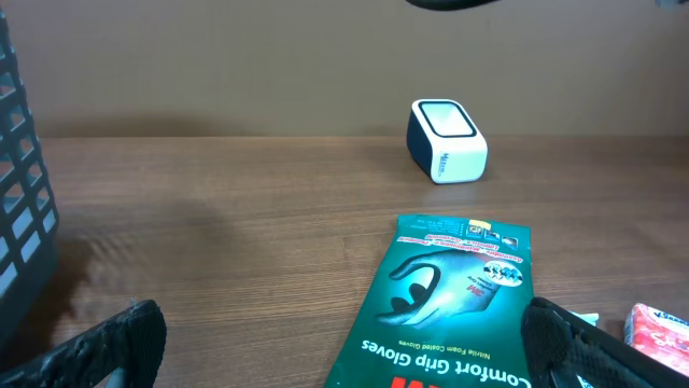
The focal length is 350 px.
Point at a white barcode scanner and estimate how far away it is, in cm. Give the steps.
Pixel: (446, 141)
Endpoints: (407, 141), (486, 141)
Size in the image = 486 - 407 = 79 px
Real size ≈ 11.4 cm
Depth = focal length · real size / size in the image = 350 · 11.4 / 79 = 50.5 cm
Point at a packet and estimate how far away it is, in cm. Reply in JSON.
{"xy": [434, 337], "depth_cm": 25.6}
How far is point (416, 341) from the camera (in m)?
0.26
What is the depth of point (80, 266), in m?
0.32
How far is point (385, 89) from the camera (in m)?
0.59
